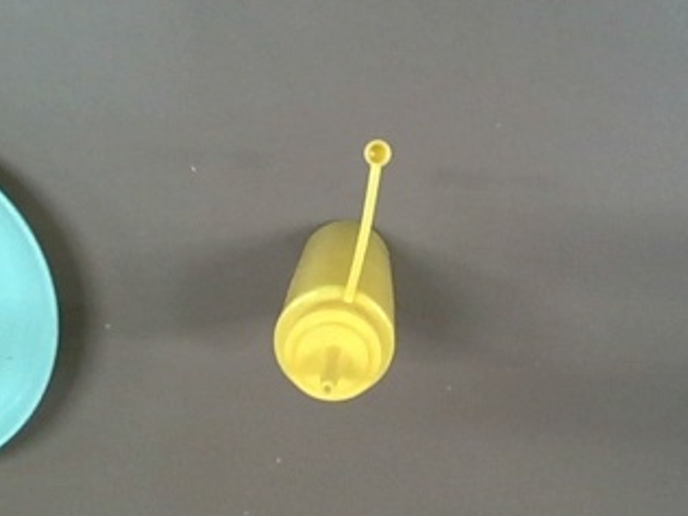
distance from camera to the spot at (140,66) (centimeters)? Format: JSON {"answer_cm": 44.6}
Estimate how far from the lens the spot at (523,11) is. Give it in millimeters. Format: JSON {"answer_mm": 433}
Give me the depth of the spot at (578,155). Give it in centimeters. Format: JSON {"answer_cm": 44.9}
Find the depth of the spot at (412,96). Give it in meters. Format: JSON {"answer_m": 0.445}
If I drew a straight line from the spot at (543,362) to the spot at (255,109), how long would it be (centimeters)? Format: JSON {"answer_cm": 21.3}
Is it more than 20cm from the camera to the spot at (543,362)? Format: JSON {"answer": true}
